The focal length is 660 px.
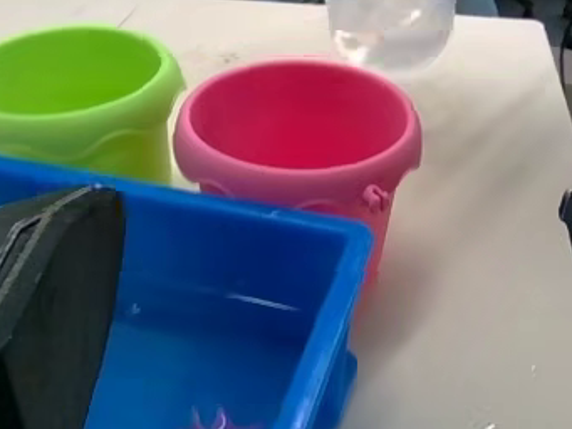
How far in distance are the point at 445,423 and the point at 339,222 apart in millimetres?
99

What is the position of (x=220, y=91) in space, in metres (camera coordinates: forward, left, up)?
(0.322, 0.031, 0.060)

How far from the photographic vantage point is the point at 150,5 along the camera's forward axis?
26.45 inches

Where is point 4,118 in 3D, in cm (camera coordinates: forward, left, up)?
(29.8, 12.6, 4.3)

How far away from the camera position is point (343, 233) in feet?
0.81

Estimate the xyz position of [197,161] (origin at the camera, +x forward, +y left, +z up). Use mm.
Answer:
(275, 36, 22)

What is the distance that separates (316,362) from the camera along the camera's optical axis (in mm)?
201

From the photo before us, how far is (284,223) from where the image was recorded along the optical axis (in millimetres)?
251

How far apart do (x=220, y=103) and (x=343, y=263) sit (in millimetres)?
125

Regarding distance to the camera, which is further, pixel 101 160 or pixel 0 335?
pixel 101 160

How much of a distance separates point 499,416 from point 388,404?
0.155 ft

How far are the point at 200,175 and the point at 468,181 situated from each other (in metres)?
0.21

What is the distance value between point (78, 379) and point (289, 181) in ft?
0.61

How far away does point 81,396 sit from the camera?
0.257 feet

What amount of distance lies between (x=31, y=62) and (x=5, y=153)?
88mm

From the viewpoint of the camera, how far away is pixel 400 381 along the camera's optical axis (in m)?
0.29

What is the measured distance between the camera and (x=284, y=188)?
257 mm

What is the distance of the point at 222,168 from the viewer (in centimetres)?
26.6

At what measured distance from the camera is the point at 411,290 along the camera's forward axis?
33.4 cm
